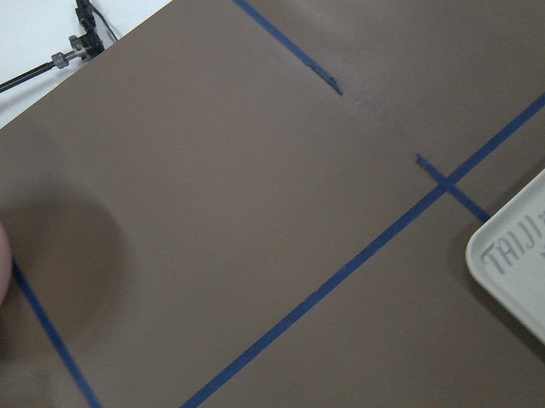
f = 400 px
Input: What distance separates the point at (390, 161) from the camera?
Output: 410 millimetres
Input: What distance separates the point at (40, 108) from the camera?
Output: 498 millimetres
Input: What distance separates the point at (12, 375) from the camera?
Output: 402 millimetres
Input: What distance separates the point at (258, 382) from the camera?
Output: 366 millimetres
Input: What distance separates the point at (50, 48) from the camera?
Output: 575 millimetres
Input: What distance separates the point at (31, 194) from the camera?
Output: 463 millimetres
Input: How much is the distance from the point at (31, 194) to the point at (50, 48)?
Output: 248 millimetres
Input: depth from camera for the point at (146, 374)
Output: 383 millimetres
